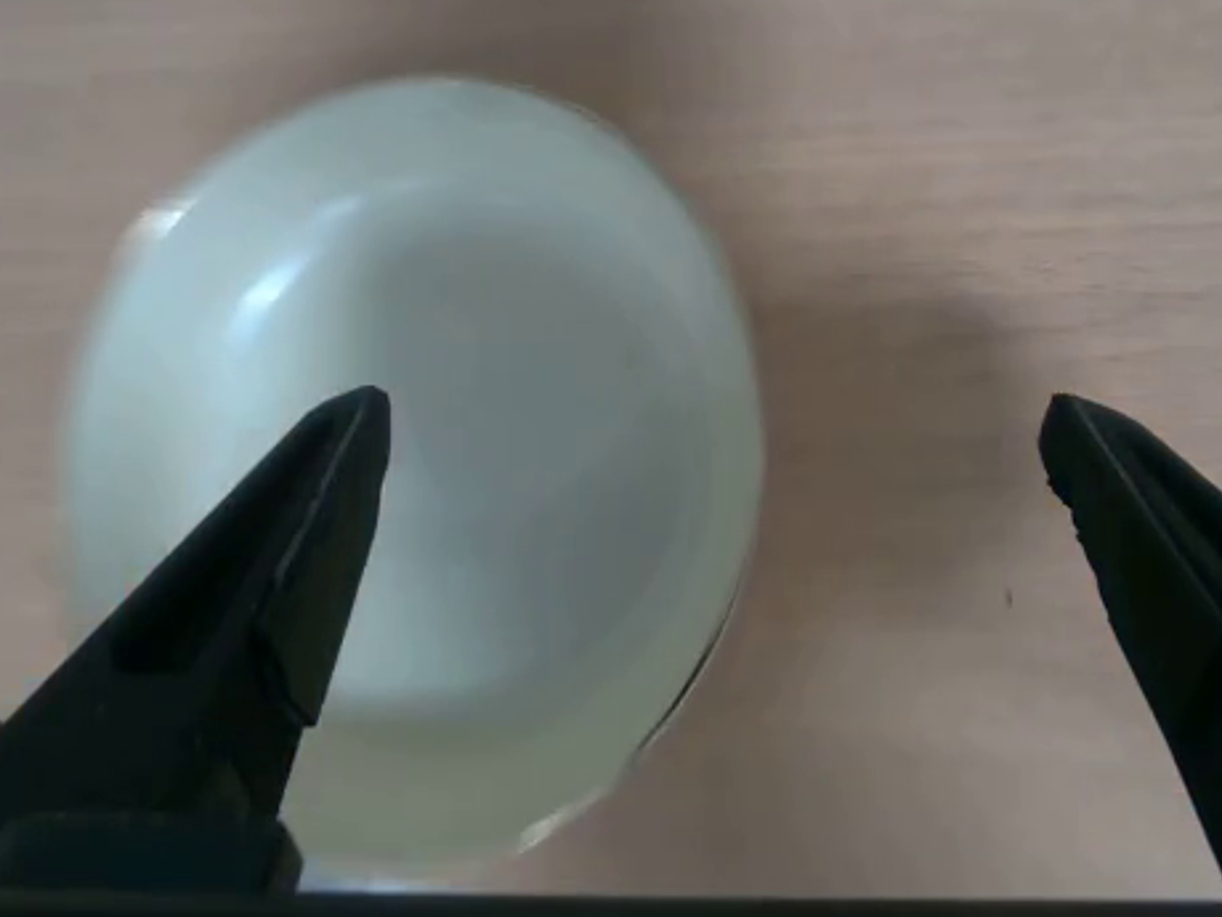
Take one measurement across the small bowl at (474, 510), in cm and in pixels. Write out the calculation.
Physical size ≈ 14.1 cm
Edge pixels: (163, 203), (673, 707)
Size in pixels = √((673 − 163)² + (707 − 203)²) = 717 px
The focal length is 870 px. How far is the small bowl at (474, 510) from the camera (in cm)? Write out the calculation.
Distance = focal length × physical size ÷ size in pixels = 870 × 14.1 ÷ 717 = 17.1 cm
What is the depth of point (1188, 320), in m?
0.14
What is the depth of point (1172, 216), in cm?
14.8
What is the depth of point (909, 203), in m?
0.16
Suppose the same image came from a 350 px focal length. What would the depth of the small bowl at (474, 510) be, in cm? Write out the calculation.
Distance = focal length × physical size ÷ size in pixels = 350 × 14.1 ÷ 717 = 6.9 cm
